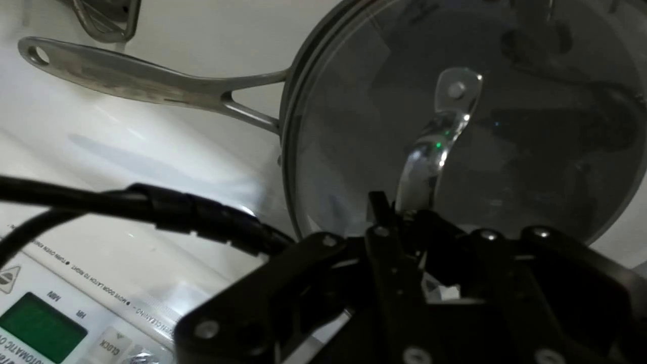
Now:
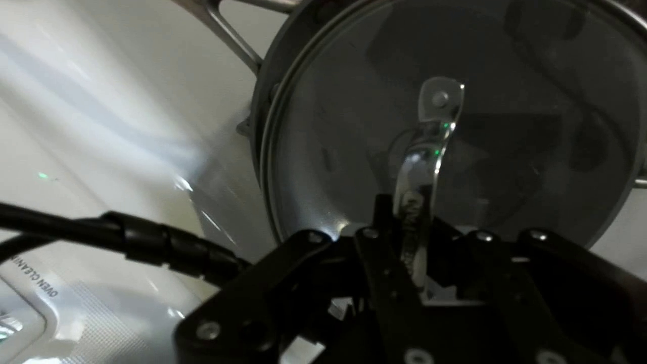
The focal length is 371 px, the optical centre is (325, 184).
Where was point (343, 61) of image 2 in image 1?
[334, 111]
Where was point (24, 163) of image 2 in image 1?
[131, 242]
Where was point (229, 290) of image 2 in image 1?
on the gripper
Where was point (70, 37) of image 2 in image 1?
[139, 119]
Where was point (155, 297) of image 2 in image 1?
hidden
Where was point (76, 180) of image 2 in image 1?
[168, 244]
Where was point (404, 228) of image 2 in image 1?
on the gripper
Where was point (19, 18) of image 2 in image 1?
[102, 117]
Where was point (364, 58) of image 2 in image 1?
[350, 105]
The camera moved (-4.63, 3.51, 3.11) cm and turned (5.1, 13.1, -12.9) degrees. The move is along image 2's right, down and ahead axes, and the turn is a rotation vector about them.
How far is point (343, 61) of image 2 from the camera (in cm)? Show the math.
In image 1: (334, 111)
Lens distortion: small
Without the rotation = (334, 111) rotated by (-5.1, -13.1, 12.9) degrees = (262, 138)
Parallax in x = 262 - 343 = -81 px
Pixels from centre = 262 - 325 = -63 px
Depth = (focal length · move right - pixels from centre · move ahead) / parallax = (371 · (-4.63) - (-63) · 3.11) / (-81) = (-1717.73 - (-195.93)) / (-81) = -1521.8 / (-81) = 18.8 cm
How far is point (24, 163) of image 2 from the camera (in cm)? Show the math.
In image 1: (131, 242)
Lens distortion: small
Without the rotation = (131, 242) rotated by (-5.1, -13.1, 12.9) degrees = (-12, 225)
Parallax in y = 225 - 163 = 62 px
Pixels from centre = 225 - 184 = 41 px
Depth = (focal length · move down - pixels from centre · move ahead) / parallax = (371 · 3.51 - 41 · 3.11) / 62 = (1302.21 - 127.51) / 62 = 1174.7 / 62 = 18.9 cm
